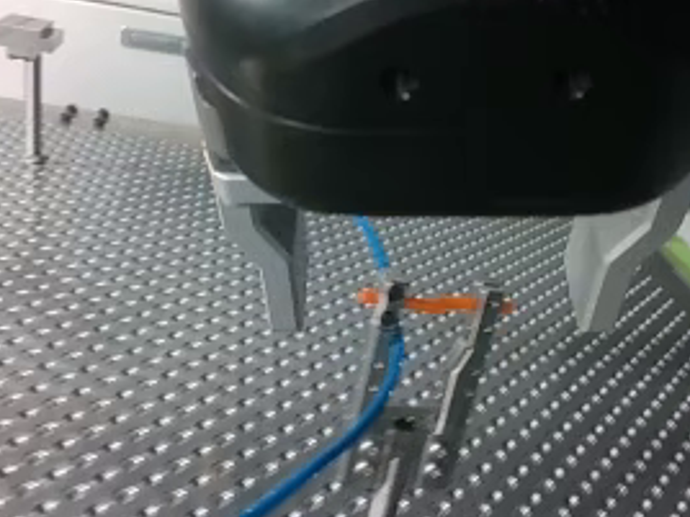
* **foreground pick, point <446, 258> vs point <196, 353>:** Point <196, 353>.
* **farther object (point <294, 515> | point <101, 266>):** Point <101, 266>.
* **true distance point <14, 348> to point <245, 469>:** 14.6 cm.
* **more distant of point <245, 469> / point <315, 294>:** Point <315, 294>.
* **camera depth of point <14, 348>:** 41.6 cm.
* **point <446, 258> → point <294, 515> length:** 32.0 cm.
* **dist point <101, 266> to point <196, 353>:** 11.5 cm.
